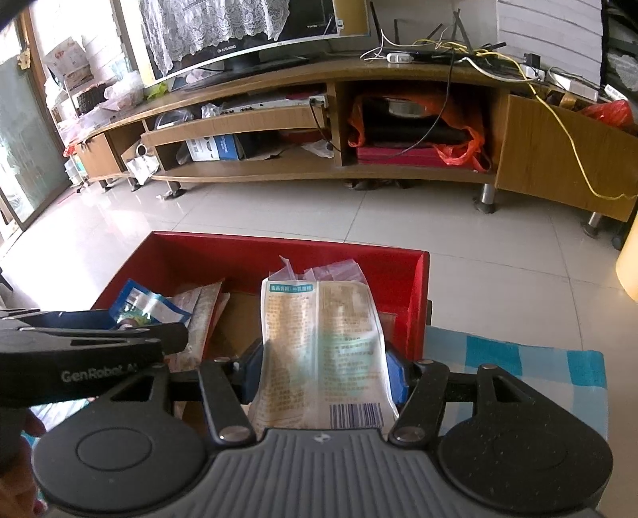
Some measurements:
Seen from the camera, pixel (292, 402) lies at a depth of 10.9 centimeters.
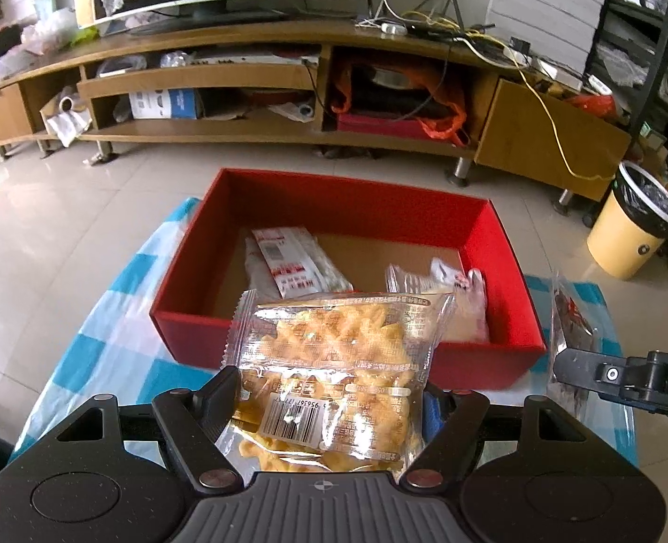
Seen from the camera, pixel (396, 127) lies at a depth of 80.2 centimeters.
